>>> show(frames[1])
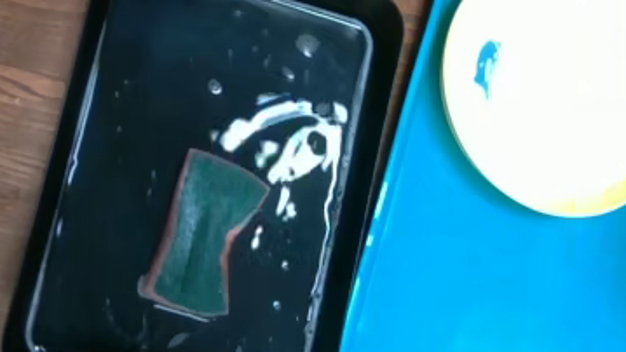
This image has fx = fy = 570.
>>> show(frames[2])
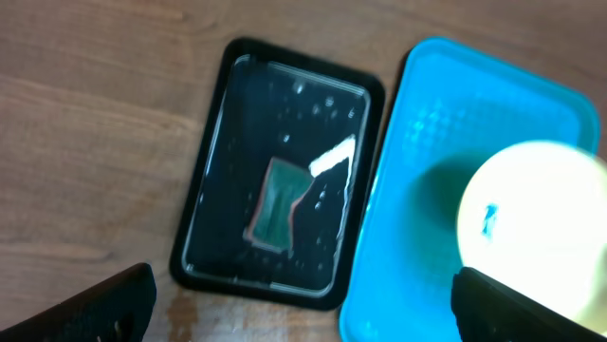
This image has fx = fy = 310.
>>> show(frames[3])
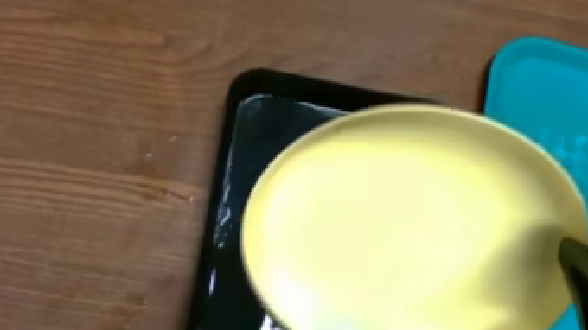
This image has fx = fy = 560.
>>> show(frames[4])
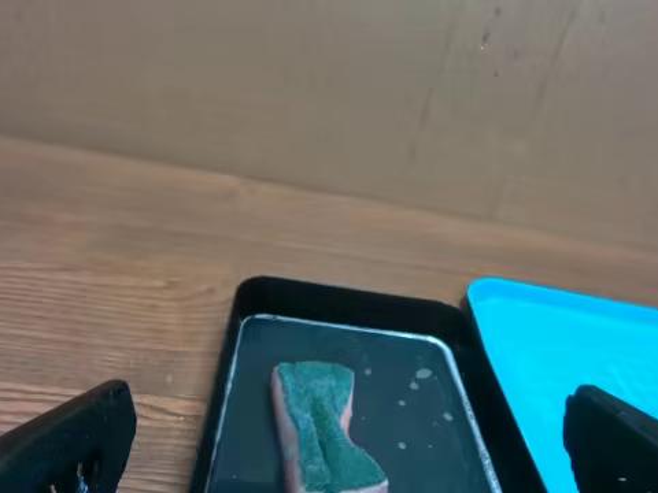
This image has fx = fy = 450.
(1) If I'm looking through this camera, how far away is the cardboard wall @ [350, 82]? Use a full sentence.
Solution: Along the camera's viewing axis, the cardboard wall @ [350, 82] is 561 mm out.
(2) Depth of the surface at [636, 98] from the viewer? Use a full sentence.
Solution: Looking through the camera, the surface at [636, 98] is about 579 mm away.
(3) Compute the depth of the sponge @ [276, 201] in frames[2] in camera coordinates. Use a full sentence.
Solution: The range from the camera to the sponge @ [276, 201] in frames[2] is 357 mm.
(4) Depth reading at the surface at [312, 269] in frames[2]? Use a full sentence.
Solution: The z-distance from the camera to the surface at [312, 269] in frames[2] is 359 mm.
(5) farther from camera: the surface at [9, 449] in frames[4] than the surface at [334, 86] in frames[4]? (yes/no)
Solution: no
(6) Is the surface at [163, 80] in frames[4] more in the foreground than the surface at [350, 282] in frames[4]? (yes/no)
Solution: no
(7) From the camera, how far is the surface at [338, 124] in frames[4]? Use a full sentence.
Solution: The camera sees the surface at [338, 124] in frames[4] at a depth of 586 mm.
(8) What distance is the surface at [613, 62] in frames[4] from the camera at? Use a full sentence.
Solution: The surface at [613, 62] in frames[4] sits 555 mm from the camera.
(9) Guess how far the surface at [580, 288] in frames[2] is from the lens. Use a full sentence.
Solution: The distance from the camera to the surface at [580, 288] in frames[2] is 321 mm.
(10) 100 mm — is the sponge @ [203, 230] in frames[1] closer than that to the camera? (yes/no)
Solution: no
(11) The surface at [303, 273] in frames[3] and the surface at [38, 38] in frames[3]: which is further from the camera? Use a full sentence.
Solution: Depth comparison of the surface at [303, 273] in frames[3] and the surface at [38, 38] in frames[3]: the farther is the surface at [38, 38] in frames[3].
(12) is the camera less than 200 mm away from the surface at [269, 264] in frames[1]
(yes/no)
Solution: no
